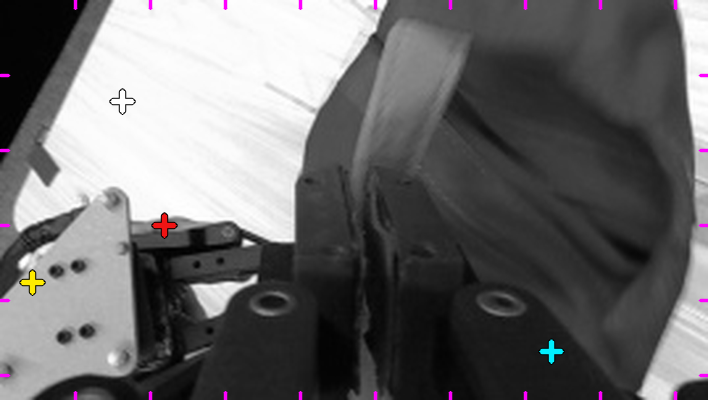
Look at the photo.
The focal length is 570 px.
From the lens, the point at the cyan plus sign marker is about 0.065 m away.
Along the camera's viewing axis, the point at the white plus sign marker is 0.472 m out.
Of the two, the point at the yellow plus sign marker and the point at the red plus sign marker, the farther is the point at the red plus sign marker.
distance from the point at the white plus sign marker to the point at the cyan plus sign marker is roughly 0.474 m
